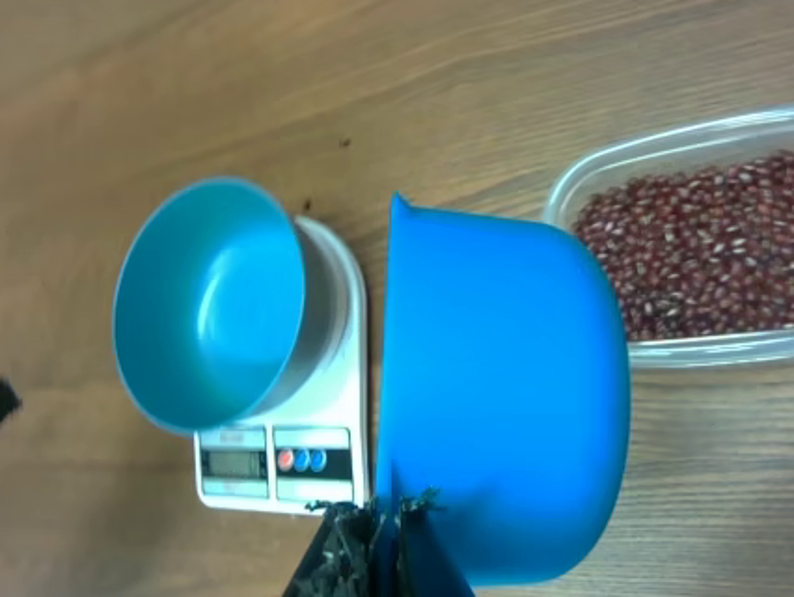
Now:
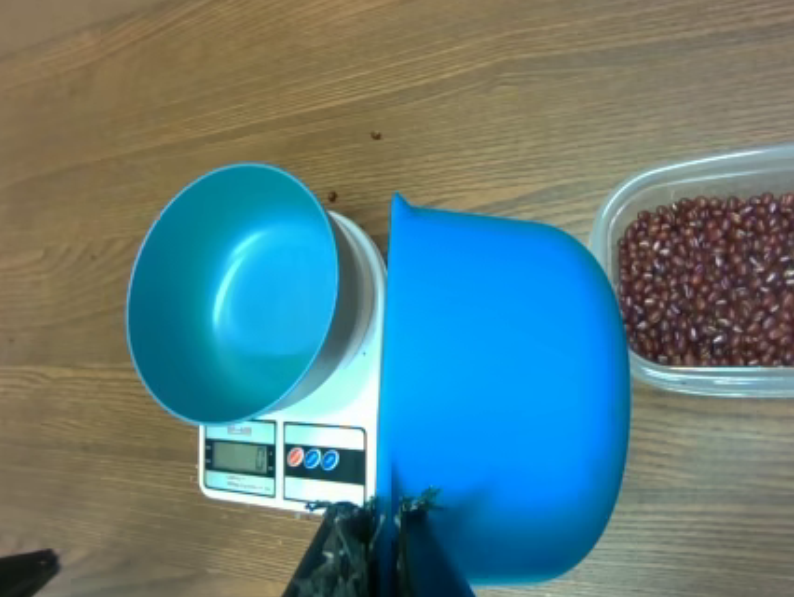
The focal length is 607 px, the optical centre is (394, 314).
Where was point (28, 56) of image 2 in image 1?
[16, 95]
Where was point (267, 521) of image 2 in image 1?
[264, 524]
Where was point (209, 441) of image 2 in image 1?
[204, 450]
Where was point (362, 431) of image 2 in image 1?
[346, 431]
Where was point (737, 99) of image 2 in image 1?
[684, 78]
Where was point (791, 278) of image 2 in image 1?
[738, 247]
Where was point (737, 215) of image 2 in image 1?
[684, 190]
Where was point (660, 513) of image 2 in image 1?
[637, 488]
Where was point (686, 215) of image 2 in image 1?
[636, 194]
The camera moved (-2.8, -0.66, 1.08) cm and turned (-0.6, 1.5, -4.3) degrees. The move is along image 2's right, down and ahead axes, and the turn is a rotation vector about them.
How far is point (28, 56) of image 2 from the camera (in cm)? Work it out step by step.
In image 1: (16, 95)
Lens distortion: small
Corrected for the turn = (16, 95) rotated by (0.6, -1.5, 4.3) degrees = (10, 55)
Disparity in x = 10 − 28 = -18 px
Pixels from centre = 10 − 394 = -384 px
Depth = (focal length × move right − pixels from centre × move ahead) ÷ disparity = (607 × (-2.8) − (-384) × 1.08) ÷ (-18) = (-1699.6 − (-414.72)) ÷ (-18) = -1284.88 ÷ (-18) = 71.4 cm
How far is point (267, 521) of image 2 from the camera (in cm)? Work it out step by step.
In image 1: (264, 524)
Lens distortion: small
Corrected for the turn = (264, 524) rotated by (0.6, -1.5, 4.3) degrees = (233, 507)
Disparity in x = 233 − 267 = -34 px
Pixels from centre = 233 − 394 = -161 px
Depth = (focal length × move right − pixels from centre × move ahead) ÷ disparity = (607 × (-2.8) − (-161) × 1.08) ÷ (-34) = (-1699.6 − (-173.88)) ÷ (-34) = -1525.72 ÷ (-34) = 44.9 cm
